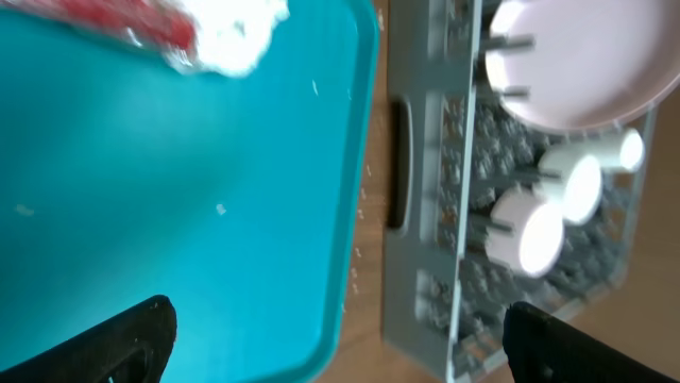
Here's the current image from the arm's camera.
Question: Distance from the end of the fingers to the teal tray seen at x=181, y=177, please. Give it in cm. Format: JSON
Answer: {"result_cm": 23.0}

